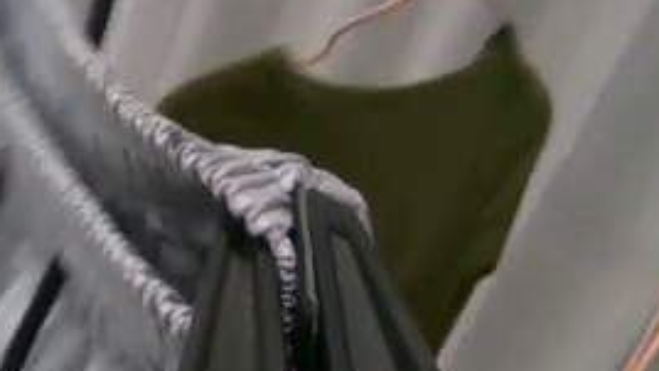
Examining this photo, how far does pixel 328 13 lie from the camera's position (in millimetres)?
1320

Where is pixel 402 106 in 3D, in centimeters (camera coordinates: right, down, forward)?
(5.1, -5.7, 61.0)

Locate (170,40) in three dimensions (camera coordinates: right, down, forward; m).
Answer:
(-0.298, -0.269, 1.481)

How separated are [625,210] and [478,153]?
0.581m

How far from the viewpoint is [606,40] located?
1123mm

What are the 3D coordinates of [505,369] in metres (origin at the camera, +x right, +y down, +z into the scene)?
(0.260, 0.280, 1.236)

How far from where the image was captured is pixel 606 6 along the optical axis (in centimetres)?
113.0

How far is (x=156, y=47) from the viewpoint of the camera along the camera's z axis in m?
1.500

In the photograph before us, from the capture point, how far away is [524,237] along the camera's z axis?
3.857ft

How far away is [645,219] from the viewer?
3.718 feet

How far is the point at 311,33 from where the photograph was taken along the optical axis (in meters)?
1.340

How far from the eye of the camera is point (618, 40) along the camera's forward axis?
110.9 cm

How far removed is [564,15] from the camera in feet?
3.824
